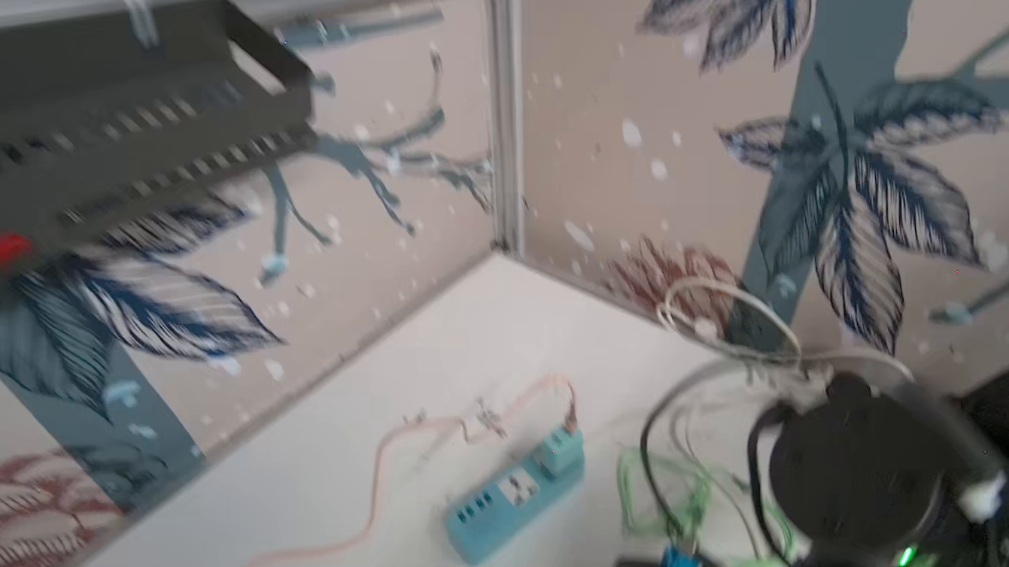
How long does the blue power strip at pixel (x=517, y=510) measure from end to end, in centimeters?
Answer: approx. 15.8 centimeters
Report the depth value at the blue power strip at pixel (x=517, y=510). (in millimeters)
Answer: approx. 517 millimeters
